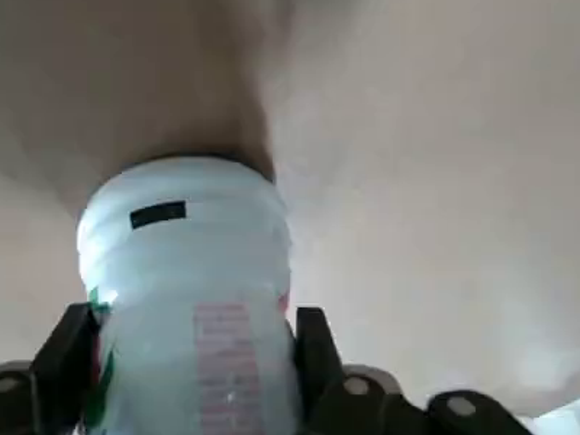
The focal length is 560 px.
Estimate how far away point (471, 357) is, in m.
0.429
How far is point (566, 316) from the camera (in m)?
0.367
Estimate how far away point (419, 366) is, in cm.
42.6
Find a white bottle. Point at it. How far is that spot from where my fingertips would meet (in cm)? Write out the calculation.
Where the fingertips would meet: pixel (198, 329), depth ~ 15.6 cm
White bottle: pixel (183, 239), depth ~ 13.9 cm
Ahead = object depth - fingertip depth = 13.9 - 15.6 = -1.7 cm
Right of the fingertips ~ -0.3 cm
Down from the fingertips ~ -2.8 cm
Straight-line distance = sqrt(ahead**2 + right**2 + down**2) = sqrt((-1.7)**2 + (-0.3)**2 + (-2.8)**2) = 3.3 cm
